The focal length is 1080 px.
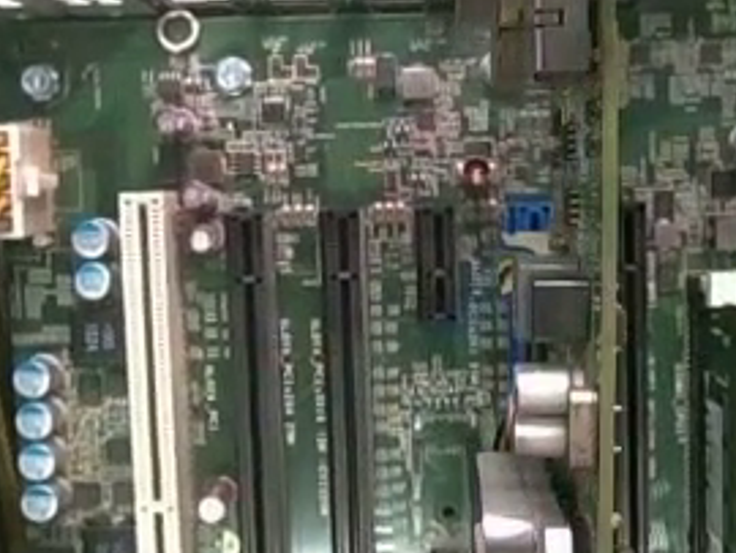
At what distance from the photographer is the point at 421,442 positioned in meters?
0.241

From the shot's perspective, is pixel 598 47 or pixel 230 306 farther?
pixel 230 306

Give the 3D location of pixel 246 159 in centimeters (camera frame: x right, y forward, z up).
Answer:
(-2.6, 23.9, 2.6)

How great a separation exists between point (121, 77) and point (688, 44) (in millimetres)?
124

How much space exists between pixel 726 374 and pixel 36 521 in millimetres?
154

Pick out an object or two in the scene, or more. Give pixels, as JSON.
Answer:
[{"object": "gpu", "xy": [601, 399]}]

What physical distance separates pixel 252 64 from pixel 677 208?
0.099m

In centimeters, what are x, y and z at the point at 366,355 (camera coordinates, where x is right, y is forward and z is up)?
(0.0, 23.9, -1.7)

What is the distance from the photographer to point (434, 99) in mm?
235

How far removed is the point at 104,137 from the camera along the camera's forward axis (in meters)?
0.240

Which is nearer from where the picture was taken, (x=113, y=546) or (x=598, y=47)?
(x=598, y=47)

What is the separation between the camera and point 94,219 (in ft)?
0.791

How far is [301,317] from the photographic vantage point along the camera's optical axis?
0.787 ft

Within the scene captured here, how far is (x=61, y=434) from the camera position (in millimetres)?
243

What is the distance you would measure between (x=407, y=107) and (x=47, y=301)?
9.0cm

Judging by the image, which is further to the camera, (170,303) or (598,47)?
(170,303)

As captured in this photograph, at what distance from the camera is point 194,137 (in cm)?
23.8

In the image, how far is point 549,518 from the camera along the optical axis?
131mm
